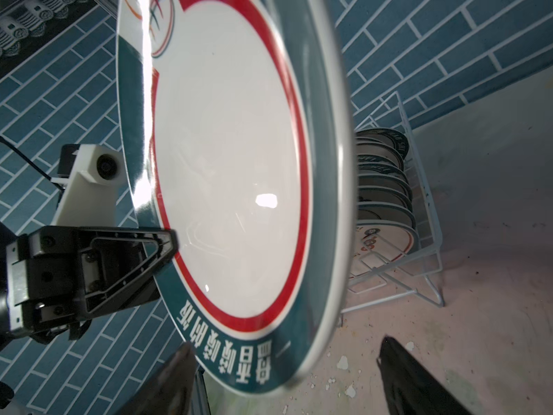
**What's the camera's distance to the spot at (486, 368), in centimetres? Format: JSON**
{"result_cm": 19.7}

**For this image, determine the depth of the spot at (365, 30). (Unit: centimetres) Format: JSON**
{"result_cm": 44.3}

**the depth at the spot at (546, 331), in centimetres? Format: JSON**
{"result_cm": 18.1}

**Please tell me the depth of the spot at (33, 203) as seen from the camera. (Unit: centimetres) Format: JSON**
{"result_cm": 62.2}

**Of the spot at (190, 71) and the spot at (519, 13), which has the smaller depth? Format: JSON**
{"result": "spot at (190, 71)"}

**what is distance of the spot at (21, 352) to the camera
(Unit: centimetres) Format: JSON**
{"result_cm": 57.6}

